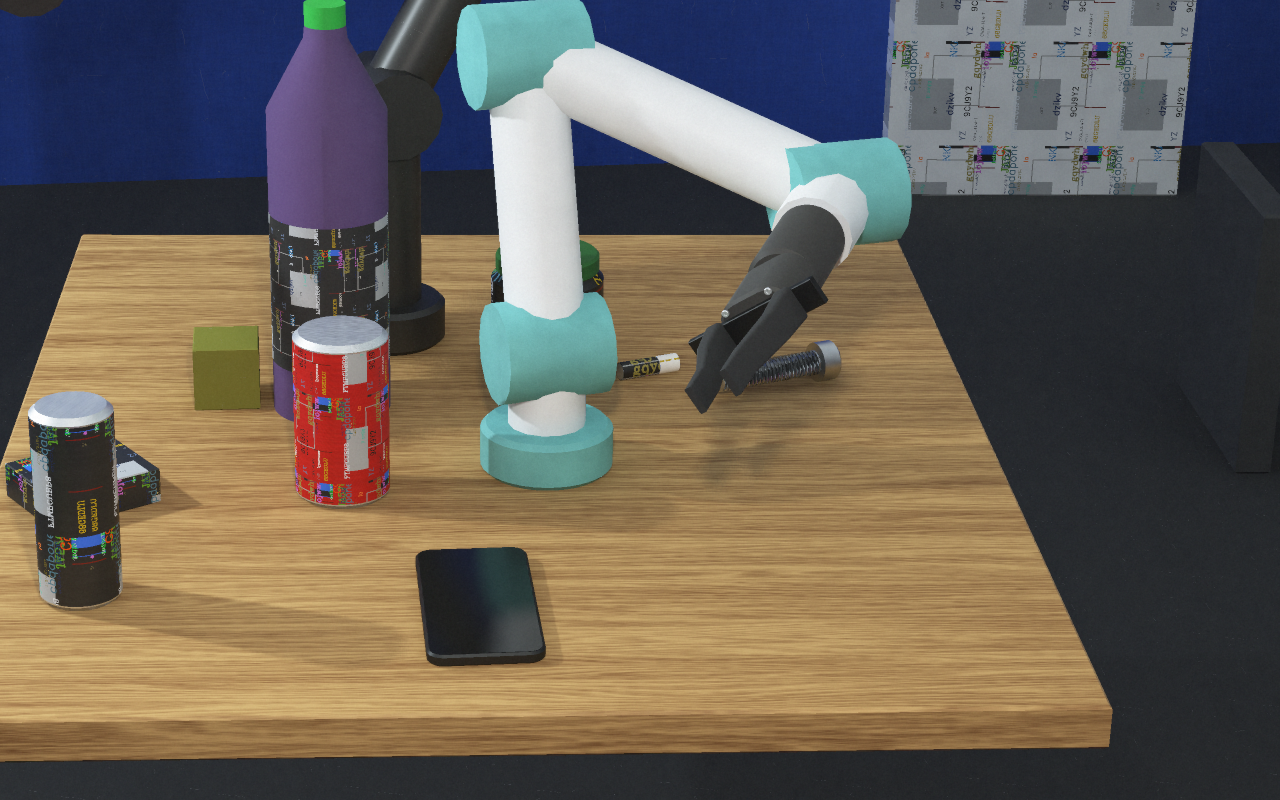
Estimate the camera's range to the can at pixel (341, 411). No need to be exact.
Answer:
Estimated at 6 feet.
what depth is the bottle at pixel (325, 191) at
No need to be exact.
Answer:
Around 7 feet.
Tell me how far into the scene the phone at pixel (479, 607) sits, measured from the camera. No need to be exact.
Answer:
The camera is 6 feet from the phone at pixel (479, 607).
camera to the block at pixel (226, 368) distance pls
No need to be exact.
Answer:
Estimated at 7 feet.
